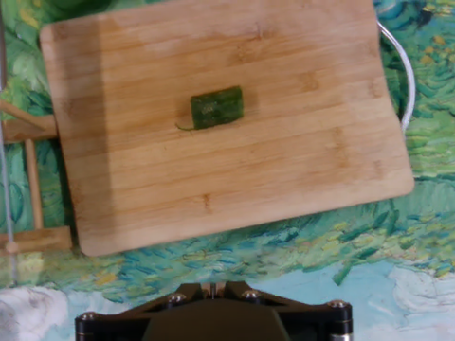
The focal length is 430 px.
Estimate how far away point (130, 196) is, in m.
0.427
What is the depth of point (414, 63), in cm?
44.6
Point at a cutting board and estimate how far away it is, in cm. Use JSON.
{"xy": [169, 184], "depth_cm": 42.7}
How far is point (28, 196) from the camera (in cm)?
44.0
